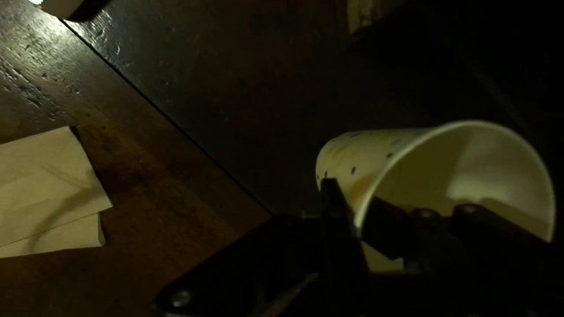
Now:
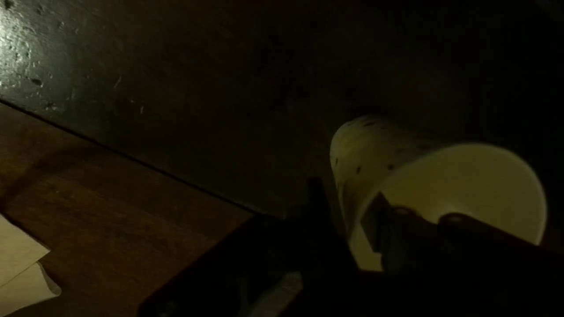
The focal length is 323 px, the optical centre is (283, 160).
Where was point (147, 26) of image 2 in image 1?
[252, 66]
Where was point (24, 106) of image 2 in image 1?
[147, 94]
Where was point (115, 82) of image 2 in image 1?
[215, 96]
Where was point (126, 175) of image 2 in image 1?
[195, 164]
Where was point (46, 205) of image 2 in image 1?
[127, 169]
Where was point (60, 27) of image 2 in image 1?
[195, 51]
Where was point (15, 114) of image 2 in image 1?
[139, 98]
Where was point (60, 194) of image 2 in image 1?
[141, 164]
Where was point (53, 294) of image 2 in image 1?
[99, 243]
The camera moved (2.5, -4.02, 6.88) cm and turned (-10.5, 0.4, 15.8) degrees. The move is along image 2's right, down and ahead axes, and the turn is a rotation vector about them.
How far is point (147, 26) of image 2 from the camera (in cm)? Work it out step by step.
Match in image 1: (252, 66)
Lens distortion: small
With the camera's turn undone = (252, 66) rotated by (10.5, -0.4, -15.8) degrees = (213, 12)
Shift in x = 213 − 147 = 66 px
Pixels from centre = 213 − 283 = -70 px
Depth = (focal length × move right − pixels from centre × move ahead) ÷ shift = (323 × 2.5 − (-70) × 6.88) ÷ 66 = (807.5 − (-481.6)) ÷ 66 = 1289.1 ÷ 66 = 19.5 cm
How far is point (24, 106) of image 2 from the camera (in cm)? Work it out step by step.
Match in image 1: (147, 94)
Lens distortion: small
With the camera's turn undone = (147, 94) rotated by (10.5, -0.4, -15.8) degrees = (116, 73)
Shift in x = 116 − 24 = 92 px
Pixels from centre = 116 − 283 = -167 px
Depth = (focal length × move right − pixels from centre × move ahead) ÷ shift = (323 × 2.5 − (-167) × 6.88) ÷ 92 = (807.5 − (-1148.96)) ÷ 92 = 1956.46 ÷ 92 = 21.3 cm
